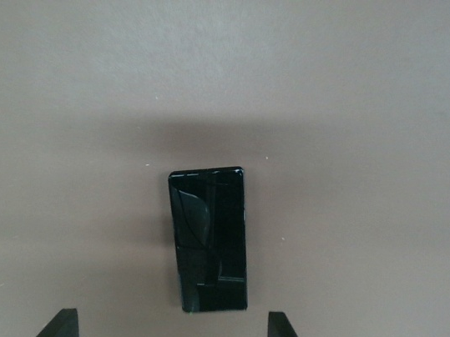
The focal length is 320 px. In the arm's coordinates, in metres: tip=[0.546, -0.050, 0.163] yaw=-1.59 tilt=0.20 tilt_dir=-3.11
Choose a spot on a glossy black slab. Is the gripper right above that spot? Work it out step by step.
Glossy black slab: pixel (205, 196)
Going straight down, the gripper lands at: (182, 212)
Gap right in the image ≈ 0.023 m
Gap up in the image ≈ 0.017 m
Image right, in the arm's axes = (cos(yaw), sin(yaw)) = (cos(-1.59), sin(-1.59)) = (-0.019, -1.000)
Image up, in the arm's axes = (-sin(yaw), cos(yaw)) = (1.000, -0.019)
Move = gap right × image right + gap up × image up = 0.023 × (-0.019, -1.000) + 0.017 × (1.000, -0.019) = (0.017, -0.023) m
Target = tip + move = (0.546, -0.050) + (0.017, -0.023) = (0.563, -0.073) m
Distance to move = √(0.017² + (-0.023)²) = 0.029 m
Lined up (within 0.02 m)? 0.029 ≥ 0.02, so no
